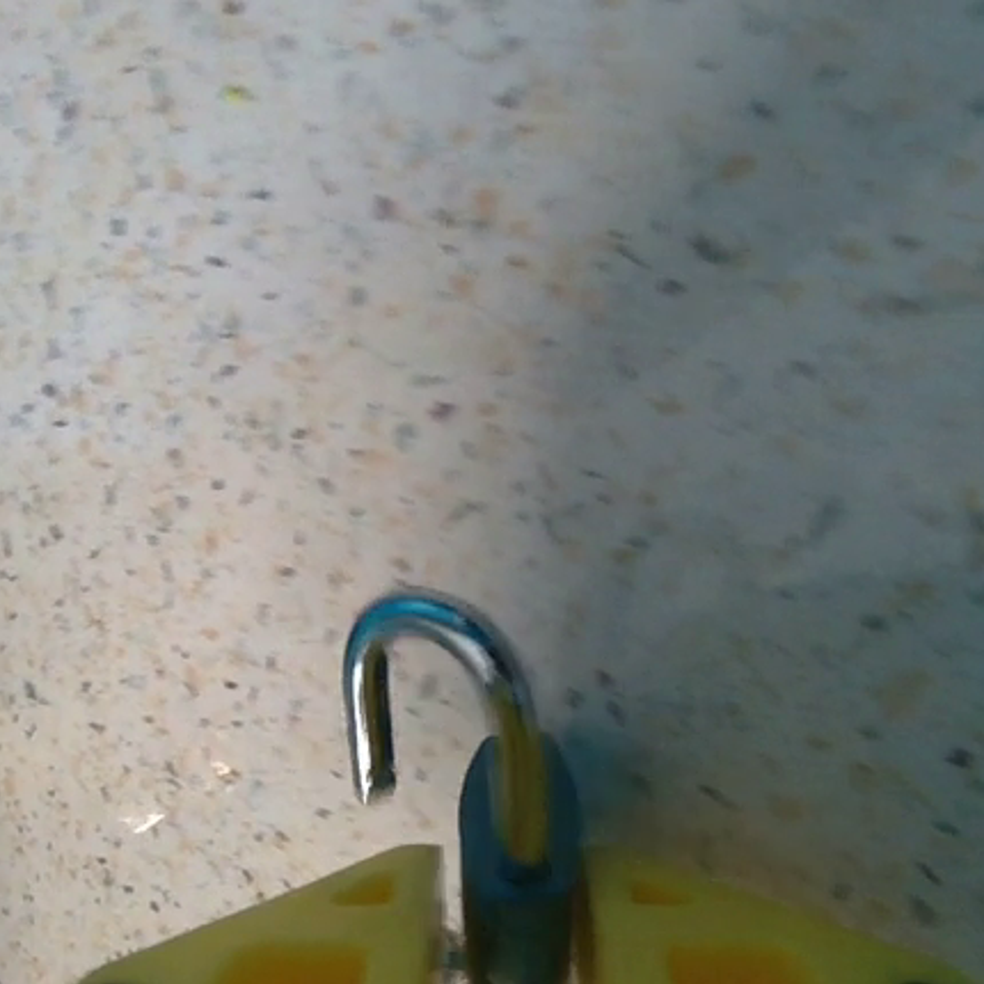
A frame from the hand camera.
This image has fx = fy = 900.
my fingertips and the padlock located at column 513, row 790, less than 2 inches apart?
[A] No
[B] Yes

B

